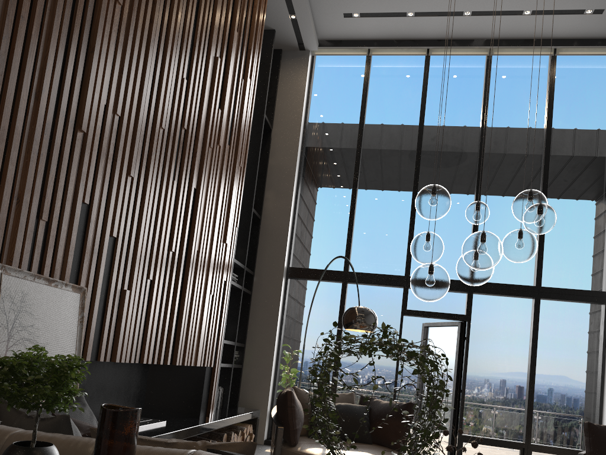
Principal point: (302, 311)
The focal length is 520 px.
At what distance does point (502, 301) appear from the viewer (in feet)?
23.0

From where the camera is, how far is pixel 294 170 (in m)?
7.48

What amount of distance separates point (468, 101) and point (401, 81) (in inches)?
40.3

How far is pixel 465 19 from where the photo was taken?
22.8 ft

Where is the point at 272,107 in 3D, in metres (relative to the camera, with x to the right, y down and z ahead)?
(-0.45, -3.00, 7.62)

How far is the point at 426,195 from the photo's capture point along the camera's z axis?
342 centimetres

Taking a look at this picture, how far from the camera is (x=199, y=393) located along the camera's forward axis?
5.45 m

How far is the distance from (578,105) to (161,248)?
6.24 metres

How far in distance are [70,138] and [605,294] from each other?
21.3 feet

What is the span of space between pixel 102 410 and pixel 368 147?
693 cm

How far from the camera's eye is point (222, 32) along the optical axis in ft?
16.5

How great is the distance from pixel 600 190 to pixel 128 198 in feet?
20.5

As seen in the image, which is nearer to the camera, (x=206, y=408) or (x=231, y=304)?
(x=206, y=408)

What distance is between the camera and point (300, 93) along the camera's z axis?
7.62m

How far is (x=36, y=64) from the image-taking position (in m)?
2.66

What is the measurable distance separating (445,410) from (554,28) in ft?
24.7

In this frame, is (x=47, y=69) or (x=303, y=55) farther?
(x=303, y=55)

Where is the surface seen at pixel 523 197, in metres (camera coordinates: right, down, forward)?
(1.42, -0.74, 3.34)

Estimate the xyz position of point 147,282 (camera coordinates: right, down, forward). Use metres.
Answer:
(-1.21, -0.23, 4.02)

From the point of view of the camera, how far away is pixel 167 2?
154 inches

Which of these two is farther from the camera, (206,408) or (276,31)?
(276,31)

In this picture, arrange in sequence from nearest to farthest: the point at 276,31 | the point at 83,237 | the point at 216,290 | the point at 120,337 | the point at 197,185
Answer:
the point at 83,237 < the point at 120,337 < the point at 197,185 < the point at 216,290 < the point at 276,31

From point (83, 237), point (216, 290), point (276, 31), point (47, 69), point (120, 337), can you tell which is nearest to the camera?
point (47, 69)
